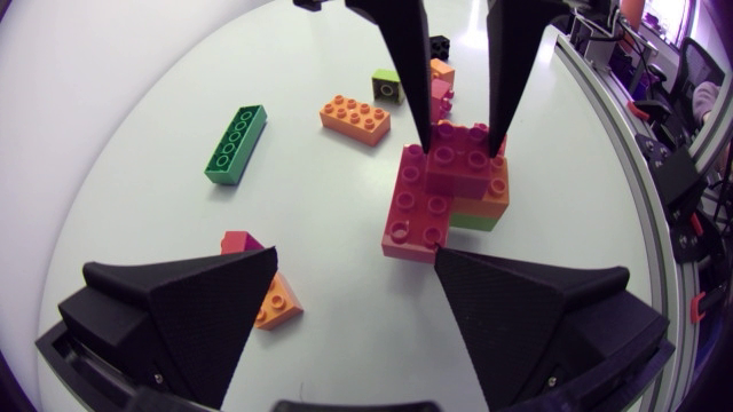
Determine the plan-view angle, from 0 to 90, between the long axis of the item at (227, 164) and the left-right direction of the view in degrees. about 85 deg
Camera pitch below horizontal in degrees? about 60 deg
